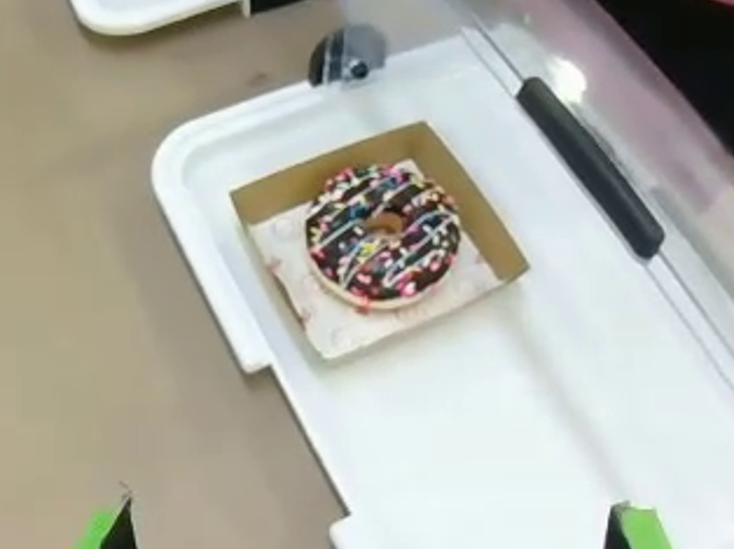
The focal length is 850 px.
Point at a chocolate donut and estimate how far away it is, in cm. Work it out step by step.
Location: (382, 227)
Edge pixels: (305, 237), (459, 237)
Size in the image = 459 − 305 = 154 px
True size ≈ 9.2 cm
Depth = focal length × true size ÷ size in the image = 850 × 9.2 ÷ 154 = 50.8 cm
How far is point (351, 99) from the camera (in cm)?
57.4
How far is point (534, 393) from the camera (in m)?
0.494
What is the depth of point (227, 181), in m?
0.542
